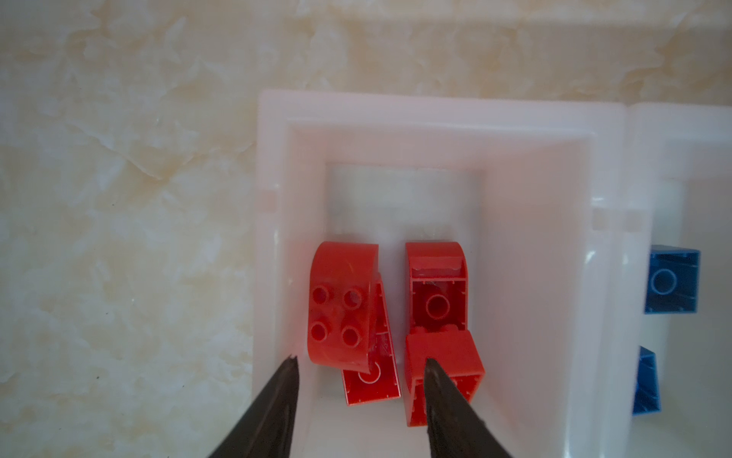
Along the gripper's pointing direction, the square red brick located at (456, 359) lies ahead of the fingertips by 1.8cm.
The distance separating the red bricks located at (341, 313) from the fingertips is 3.3cm.
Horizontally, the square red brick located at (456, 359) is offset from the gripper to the right.
